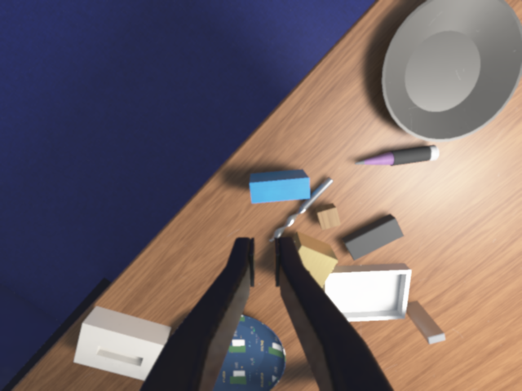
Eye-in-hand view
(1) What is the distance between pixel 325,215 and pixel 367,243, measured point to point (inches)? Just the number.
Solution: 2.7
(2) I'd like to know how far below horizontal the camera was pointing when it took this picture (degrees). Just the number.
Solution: 73
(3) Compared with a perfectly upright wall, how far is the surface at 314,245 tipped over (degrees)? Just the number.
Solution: 0
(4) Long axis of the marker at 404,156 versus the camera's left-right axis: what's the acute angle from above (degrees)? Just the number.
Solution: 8
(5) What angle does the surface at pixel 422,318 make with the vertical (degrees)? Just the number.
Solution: 0
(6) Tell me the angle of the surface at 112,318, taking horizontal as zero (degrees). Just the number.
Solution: 90
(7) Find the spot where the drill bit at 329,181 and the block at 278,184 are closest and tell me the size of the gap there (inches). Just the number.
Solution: 0.5
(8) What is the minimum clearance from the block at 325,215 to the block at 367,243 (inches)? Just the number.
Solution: 1.0
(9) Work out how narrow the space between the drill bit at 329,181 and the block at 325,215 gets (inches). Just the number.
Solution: 0.3
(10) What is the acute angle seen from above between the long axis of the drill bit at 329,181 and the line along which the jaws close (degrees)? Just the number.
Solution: 48
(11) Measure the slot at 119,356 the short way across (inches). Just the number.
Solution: 0.6
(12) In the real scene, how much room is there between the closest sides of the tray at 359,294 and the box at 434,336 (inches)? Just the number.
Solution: 0.2
